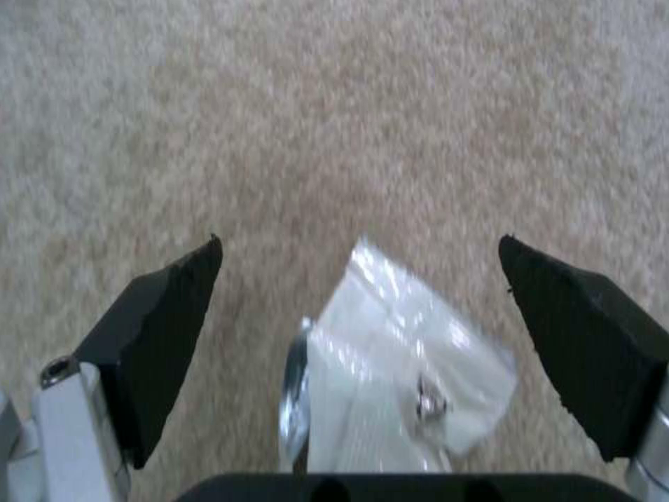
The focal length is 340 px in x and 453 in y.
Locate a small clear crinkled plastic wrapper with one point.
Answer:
(398, 383)

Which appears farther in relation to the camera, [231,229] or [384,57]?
[384,57]

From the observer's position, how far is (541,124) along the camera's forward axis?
182 millimetres

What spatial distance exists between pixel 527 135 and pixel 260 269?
0.15 metres

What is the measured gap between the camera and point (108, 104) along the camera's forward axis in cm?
16.0

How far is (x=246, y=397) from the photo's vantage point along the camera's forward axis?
12.1 centimetres

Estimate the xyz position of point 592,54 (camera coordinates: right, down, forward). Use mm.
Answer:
(159, -91, 208)

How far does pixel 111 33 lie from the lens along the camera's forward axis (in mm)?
176

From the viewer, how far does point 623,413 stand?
76 mm

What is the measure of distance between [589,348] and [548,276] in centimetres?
1.9

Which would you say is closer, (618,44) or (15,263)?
(15,263)

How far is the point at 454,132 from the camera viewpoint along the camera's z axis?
175mm

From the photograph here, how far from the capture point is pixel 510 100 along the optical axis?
0.613ft

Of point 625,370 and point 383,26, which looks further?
point 383,26

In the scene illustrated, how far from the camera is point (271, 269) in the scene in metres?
0.14

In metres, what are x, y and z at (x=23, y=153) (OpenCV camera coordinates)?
(-0.136, -0.032, 0.147)

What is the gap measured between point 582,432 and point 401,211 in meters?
0.10

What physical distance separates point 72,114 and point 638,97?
11.91 inches
